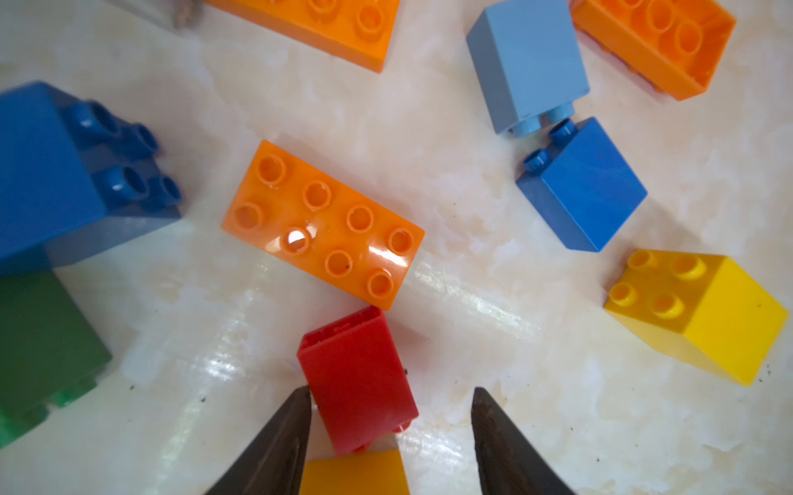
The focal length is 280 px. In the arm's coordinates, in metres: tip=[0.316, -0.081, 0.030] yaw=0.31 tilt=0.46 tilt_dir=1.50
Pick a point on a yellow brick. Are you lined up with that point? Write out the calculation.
Yellow brick: at (687, 300)
Where the gripper would land: (391, 398)
Offset right in the image ≈ 0.109 m
Offset up in the image ≈ 0.029 m
Image right, in the arm's axes = (cos(yaw), sin(yaw)) = (cos(0.31), sin(0.31)) = (0.952, 0.305)
Image up, in the arm's axes = (-sin(yaw), cos(yaw)) = (-0.305, 0.952)
Move = offset right × image right + offset up × image up = 0.109 × (0.952, 0.305) + 0.029 × (-0.305, 0.952) = (0.095, 0.061) m
Target = tip + move = (0.316, -0.081) + (0.095, 0.061) = (0.411, -0.020) m
Length of the move = √(0.095² + 0.061²) = 0.113 m
Lined up (within 0.02 m)? 0.113 ≥ 0.02, so no
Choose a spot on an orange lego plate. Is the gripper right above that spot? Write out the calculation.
Orange lego plate: at (295, 213)
Where the gripper would land: (391, 398)
Offset right in the image ≈ -0.031 m
Offset up in the image ≈ 0.059 m
Image right, in the arm's axes = (cos(yaw), sin(yaw)) = (cos(0.31), sin(0.31)) = (0.952, 0.305)
Image up, in the arm's axes = (-sin(yaw), cos(yaw)) = (-0.305, 0.952)
Move = offset right × image right + offset up × image up = -0.031 × (0.952, 0.305) + 0.059 × (-0.305, 0.952) = (-0.048, 0.047) m
Target = tip + move = (0.316, -0.081) + (-0.048, 0.047) = (0.268, -0.034) m
Length of the move = √((-0.048)² + 0.047²) = 0.067 m
Lined up (within 0.02 m)? 0.067 ≥ 0.02, so no
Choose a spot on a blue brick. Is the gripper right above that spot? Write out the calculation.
Blue brick: at (86, 193)
Where the gripper would land: (391, 398)
Offset right in the image ≈ -0.075 m
Offset up in the image ≈ 0.063 m
Image right, in the arm's axes = (cos(yaw), sin(yaw)) = (cos(0.31), sin(0.31)) = (0.952, 0.305)
Image up, in the arm's axes = (-sin(yaw), cos(yaw)) = (-0.305, 0.952)
Move = offset right × image right + offset up × image up = -0.075 × (0.952, 0.305) + 0.063 × (-0.305, 0.952) = (-0.091, 0.037) m
Target = tip + move = (0.316, -0.081) + (-0.091, 0.037) = (0.225, -0.044) m
Length of the move = √((-0.091)² + 0.037²) = 0.098 m
Lined up (within 0.02 m)? 0.098 ≥ 0.02, so no
